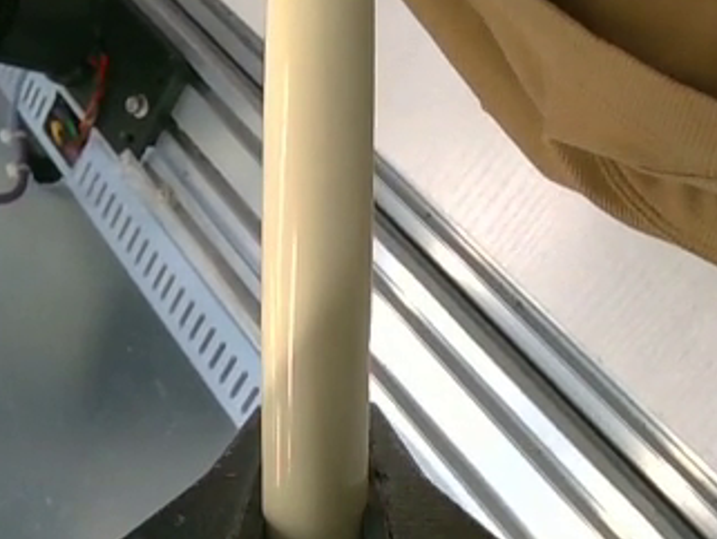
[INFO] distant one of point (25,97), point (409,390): point (25,97)
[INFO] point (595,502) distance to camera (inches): 13
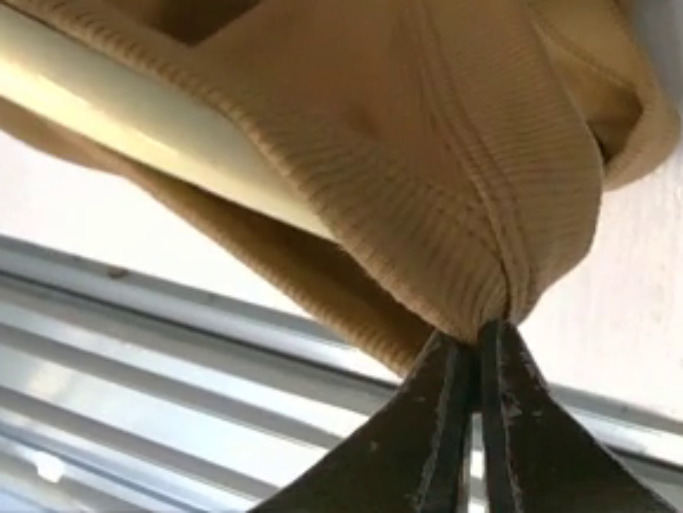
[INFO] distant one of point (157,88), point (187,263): point (187,263)
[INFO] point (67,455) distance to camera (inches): 17
